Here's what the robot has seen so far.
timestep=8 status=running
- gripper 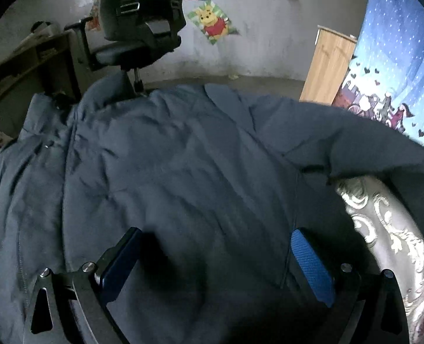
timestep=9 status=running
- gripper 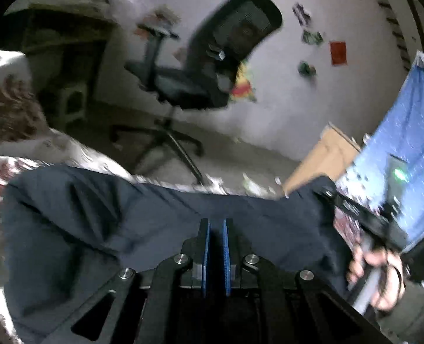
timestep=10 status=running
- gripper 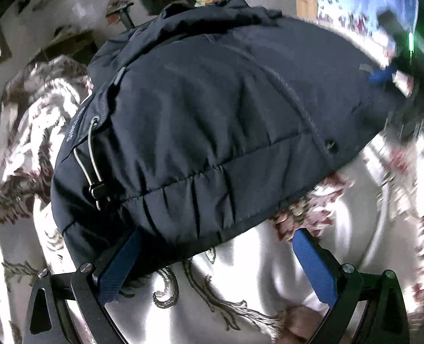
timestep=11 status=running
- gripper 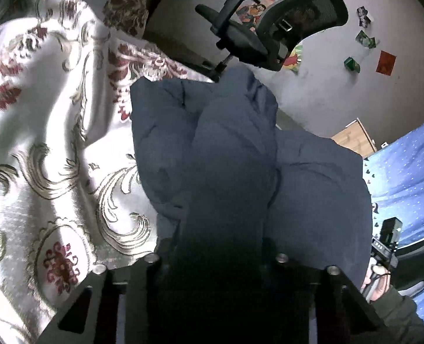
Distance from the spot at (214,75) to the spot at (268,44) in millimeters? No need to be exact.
Roughly 395 millimeters.
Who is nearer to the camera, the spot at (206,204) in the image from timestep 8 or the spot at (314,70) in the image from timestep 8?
I'd say the spot at (206,204) in the image from timestep 8.
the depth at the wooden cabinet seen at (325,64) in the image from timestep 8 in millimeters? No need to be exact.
Looks like 787 millimeters.
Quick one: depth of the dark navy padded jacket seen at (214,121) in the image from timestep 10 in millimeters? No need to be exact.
Around 100 millimeters.
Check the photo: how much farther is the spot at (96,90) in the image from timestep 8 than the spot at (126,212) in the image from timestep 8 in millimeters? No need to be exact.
I'd say 102 millimeters.
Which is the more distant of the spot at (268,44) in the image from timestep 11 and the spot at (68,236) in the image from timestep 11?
the spot at (268,44) in the image from timestep 11
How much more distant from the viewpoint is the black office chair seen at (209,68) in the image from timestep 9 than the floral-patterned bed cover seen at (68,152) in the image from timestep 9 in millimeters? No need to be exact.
The black office chair seen at (209,68) in the image from timestep 9 is 320 millimeters farther back.
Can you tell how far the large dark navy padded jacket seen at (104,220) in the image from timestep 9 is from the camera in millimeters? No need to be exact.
117 millimeters.
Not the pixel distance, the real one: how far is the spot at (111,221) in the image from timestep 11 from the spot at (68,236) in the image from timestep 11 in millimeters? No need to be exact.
Somewhere around 46 millimeters.
